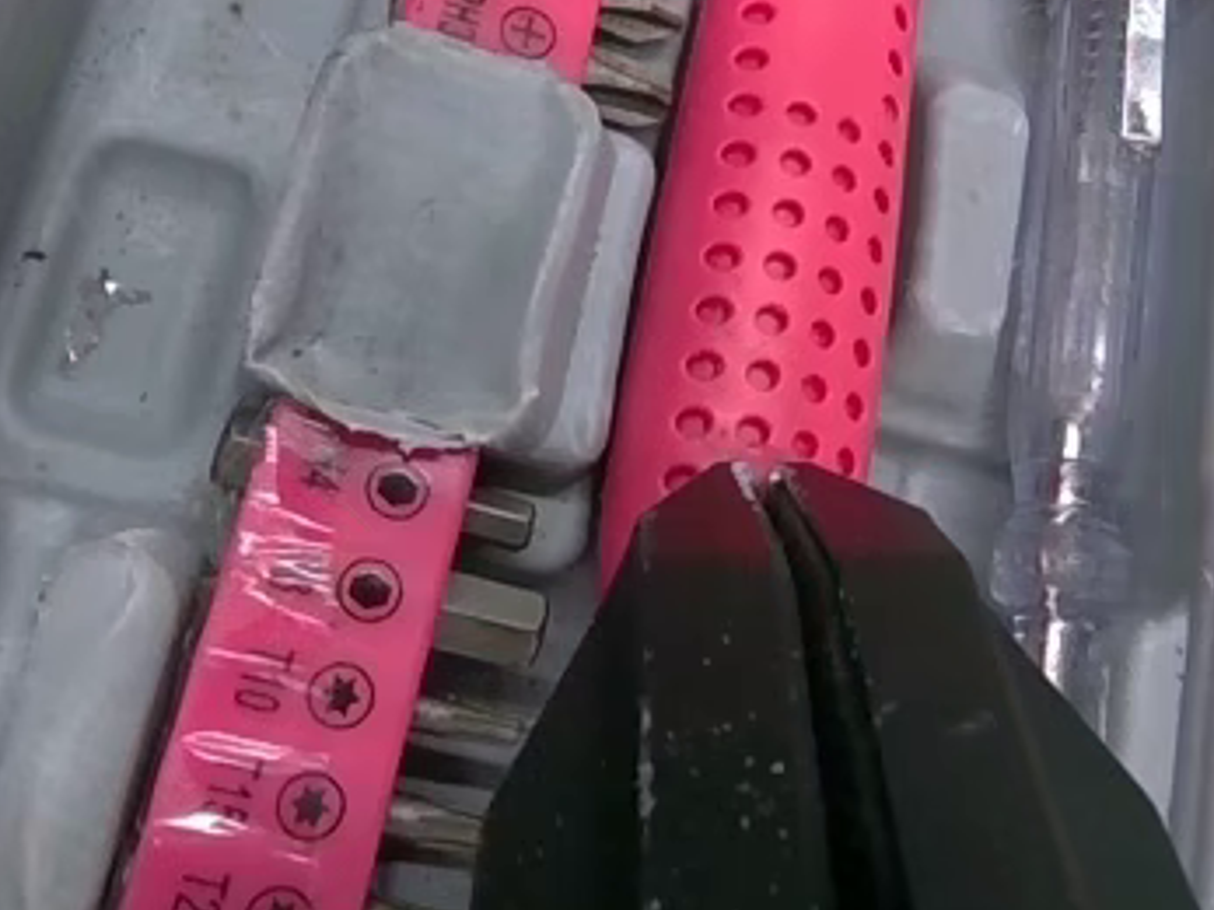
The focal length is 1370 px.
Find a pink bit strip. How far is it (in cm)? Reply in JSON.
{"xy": [274, 785], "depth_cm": 9.7}
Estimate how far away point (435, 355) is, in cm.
10.7
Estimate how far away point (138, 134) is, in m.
0.12
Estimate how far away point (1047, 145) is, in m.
0.13
